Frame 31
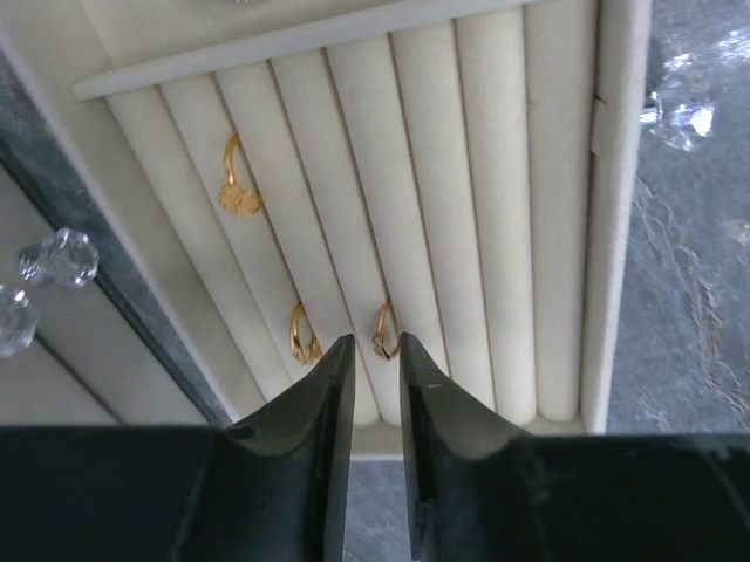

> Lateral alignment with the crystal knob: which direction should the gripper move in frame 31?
left
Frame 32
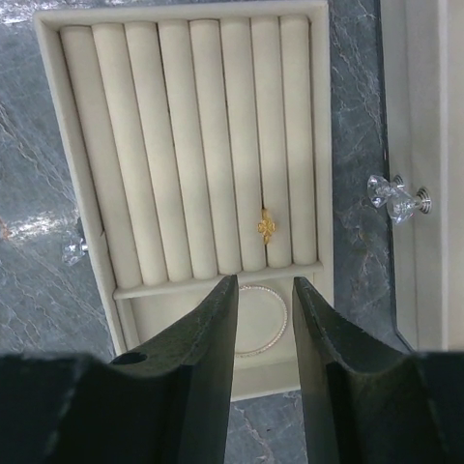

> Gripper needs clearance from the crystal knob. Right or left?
left
